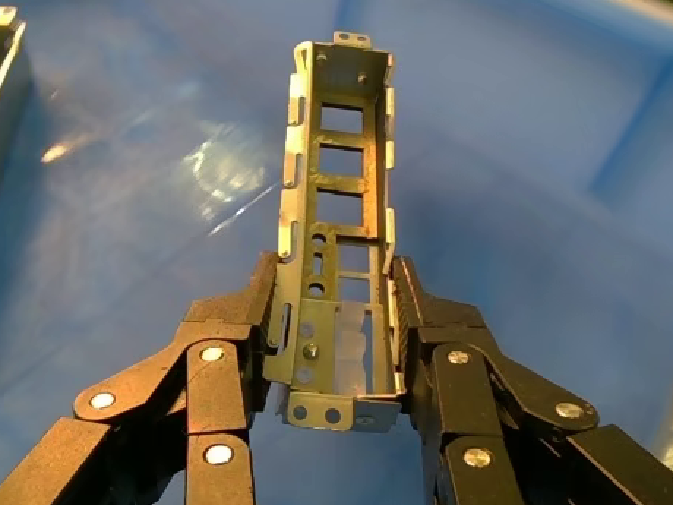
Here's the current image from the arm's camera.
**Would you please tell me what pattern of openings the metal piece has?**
It has a row of rectangular cutouts along its length, with some small round holes near the lower end.

**Point [293, 409] further away than point [417, 215]?**
no

**Estimate the depth separation of point [76, 111] relative to point [602, 473]. Measure in cm. Reply in plain English.**
That's about 18.3 cm.

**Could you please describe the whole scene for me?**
A dark two-fingered gripper is reaching in from the bottom of the view, with its fingers on either side of a long, yellowish metal frame. Behind it is a shiny blue surface with some bright reflections. Part of another object is just visible at the left edge.

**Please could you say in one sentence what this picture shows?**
It shows a robotic gripper with a long, slotted metal bracket between its two fingers, against a blue background.

